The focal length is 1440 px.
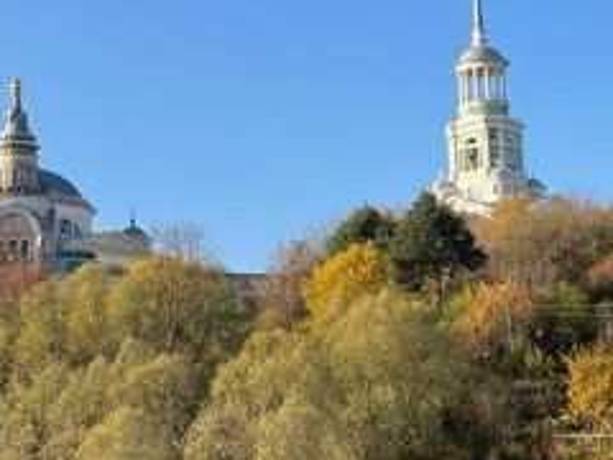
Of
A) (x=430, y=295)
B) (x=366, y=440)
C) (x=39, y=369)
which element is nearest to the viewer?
(x=366, y=440)

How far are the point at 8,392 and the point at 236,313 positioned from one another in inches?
315

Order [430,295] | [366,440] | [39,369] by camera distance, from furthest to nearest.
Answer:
1. [430,295]
2. [39,369]
3. [366,440]

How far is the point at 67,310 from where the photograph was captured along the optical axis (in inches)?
1928

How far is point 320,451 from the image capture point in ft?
120

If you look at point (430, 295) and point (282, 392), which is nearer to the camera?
point (282, 392)

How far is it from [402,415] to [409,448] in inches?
42.8

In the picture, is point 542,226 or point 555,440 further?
point 542,226

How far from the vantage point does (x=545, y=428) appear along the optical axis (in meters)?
43.3

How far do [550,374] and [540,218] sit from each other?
18901mm

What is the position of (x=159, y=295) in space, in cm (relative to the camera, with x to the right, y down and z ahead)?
(-483, 215, 4733)

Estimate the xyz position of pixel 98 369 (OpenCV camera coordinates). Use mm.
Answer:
(-6224, 4173, 42936)

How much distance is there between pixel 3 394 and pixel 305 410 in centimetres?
1354

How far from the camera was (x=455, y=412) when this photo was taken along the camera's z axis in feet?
134

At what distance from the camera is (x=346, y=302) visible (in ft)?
167

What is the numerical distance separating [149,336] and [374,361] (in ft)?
34.1

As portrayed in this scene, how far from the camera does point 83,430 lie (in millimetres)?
41064

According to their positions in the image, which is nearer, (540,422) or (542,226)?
(540,422)

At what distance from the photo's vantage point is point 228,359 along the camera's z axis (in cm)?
4461

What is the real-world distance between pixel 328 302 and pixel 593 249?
1775 cm

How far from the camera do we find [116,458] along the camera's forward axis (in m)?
38.2

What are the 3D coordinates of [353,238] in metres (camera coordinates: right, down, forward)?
(1.91, 0.37, 59.80)

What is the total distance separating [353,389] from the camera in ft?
127
